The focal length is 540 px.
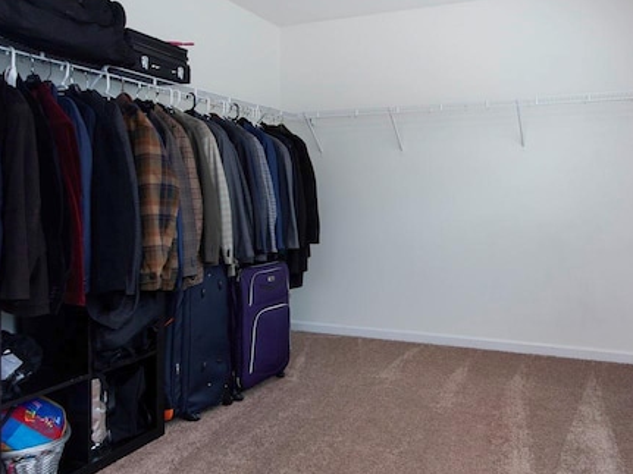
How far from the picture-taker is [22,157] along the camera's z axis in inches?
72.7

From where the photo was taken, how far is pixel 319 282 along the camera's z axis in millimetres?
4354

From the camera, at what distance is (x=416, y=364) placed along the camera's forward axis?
3462mm

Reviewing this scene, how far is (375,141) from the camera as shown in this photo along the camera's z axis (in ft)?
13.4

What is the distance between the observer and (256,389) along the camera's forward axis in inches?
122

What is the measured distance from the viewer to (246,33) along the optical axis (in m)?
4.03

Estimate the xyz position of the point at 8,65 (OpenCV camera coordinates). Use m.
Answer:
(-1.30, -0.72, 2.41)

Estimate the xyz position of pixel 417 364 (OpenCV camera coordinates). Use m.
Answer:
(0.67, 0.84, 3.46)

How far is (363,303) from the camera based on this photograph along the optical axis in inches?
165

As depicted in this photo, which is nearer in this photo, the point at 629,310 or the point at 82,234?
the point at 82,234

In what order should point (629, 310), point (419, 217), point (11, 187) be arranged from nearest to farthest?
1. point (11, 187)
2. point (629, 310)
3. point (419, 217)

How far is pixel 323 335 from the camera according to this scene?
14.1 ft

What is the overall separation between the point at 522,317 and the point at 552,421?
1.23m

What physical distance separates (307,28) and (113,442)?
3309 millimetres

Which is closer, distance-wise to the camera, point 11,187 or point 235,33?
point 11,187

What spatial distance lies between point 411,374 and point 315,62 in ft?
8.35

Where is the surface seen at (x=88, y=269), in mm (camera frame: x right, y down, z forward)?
(-855, 124, 2103)

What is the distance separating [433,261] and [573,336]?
1083 mm

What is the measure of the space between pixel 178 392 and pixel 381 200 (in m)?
2.12

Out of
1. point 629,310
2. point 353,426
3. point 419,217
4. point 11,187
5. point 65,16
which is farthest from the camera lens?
point 419,217

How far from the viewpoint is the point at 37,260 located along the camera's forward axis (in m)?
1.86

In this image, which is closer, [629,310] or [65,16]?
[65,16]

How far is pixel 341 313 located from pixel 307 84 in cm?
185
